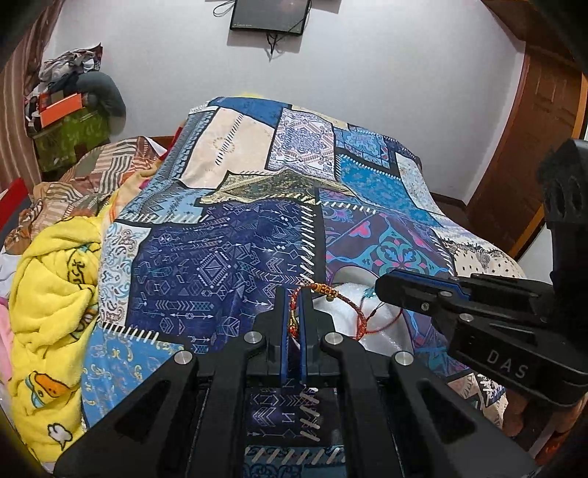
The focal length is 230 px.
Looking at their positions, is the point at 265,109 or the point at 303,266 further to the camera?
the point at 265,109

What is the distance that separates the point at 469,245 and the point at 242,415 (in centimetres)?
42.2

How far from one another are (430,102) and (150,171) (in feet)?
5.600

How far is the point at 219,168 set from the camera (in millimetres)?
422

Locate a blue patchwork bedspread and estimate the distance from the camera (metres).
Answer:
(235, 235), 0.220 metres

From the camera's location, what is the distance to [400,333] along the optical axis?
16.5cm

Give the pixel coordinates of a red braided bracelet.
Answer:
[344, 299]

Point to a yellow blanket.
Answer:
(52, 316)

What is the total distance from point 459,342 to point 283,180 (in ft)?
1.203

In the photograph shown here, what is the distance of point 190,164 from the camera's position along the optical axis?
0.393 meters

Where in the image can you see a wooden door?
(544,147)

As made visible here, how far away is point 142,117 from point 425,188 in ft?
5.322

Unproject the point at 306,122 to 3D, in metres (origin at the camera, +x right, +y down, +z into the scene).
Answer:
(0.034, -0.348, 0.627)

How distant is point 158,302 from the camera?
7.18 inches

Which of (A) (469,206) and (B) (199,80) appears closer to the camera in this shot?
(B) (199,80)

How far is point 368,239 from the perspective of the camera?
25.7cm

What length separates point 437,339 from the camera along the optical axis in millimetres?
190

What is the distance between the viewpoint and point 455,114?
1233mm

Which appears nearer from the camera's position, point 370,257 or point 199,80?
point 370,257

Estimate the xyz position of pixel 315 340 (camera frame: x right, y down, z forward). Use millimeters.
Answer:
(8, 39, 78)

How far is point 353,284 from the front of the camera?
19.0 centimetres
